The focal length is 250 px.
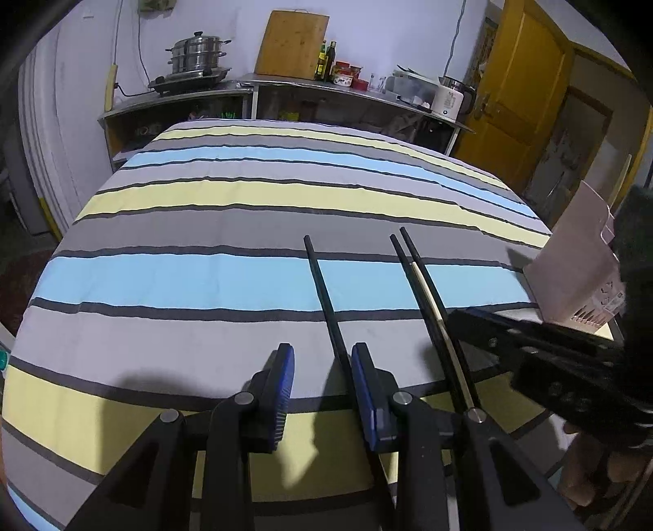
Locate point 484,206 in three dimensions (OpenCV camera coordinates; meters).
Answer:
(0.246, -0.119, 0.312)

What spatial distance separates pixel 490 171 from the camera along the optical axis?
1.307 m

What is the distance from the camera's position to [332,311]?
15.0cm

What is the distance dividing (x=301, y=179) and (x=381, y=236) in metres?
0.107

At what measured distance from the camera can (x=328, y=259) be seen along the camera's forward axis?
0.176 m

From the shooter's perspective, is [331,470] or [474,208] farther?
[474,208]

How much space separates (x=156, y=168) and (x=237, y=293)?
0.716 ft

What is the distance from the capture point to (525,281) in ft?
0.712

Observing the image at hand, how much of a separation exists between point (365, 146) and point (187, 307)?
0.354 metres

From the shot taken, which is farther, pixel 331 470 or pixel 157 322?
pixel 157 322

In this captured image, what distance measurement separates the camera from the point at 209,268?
0.152m

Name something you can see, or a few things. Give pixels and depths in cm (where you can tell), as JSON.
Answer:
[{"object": "striped cloth", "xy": [184, 278], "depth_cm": 14.3}, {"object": "pink holder", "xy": [580, 262]}, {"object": "single black chopstick", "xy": [323, 294], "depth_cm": 15.6}]

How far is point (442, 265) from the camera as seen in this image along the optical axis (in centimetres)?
19.7

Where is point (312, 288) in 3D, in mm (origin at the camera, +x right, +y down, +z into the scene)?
(-7, 2, 158)

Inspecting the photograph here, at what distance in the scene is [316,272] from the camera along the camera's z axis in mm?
167

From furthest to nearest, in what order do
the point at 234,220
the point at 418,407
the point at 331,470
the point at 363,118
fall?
the point at 363,118
the point at 234,220
the point at 331,470
the point at 418,407

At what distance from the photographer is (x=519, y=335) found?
0.095 meters

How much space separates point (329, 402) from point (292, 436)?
0.026 m
